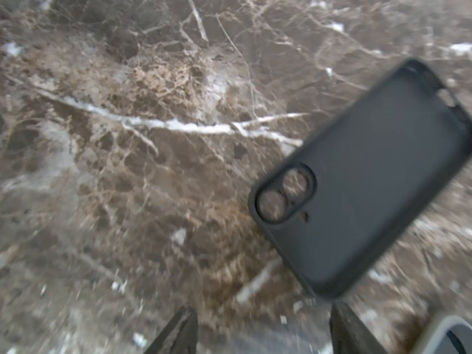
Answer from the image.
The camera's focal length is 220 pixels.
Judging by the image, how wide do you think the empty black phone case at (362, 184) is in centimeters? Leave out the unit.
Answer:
7.5
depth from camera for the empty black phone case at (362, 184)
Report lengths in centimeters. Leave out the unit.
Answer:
13.6
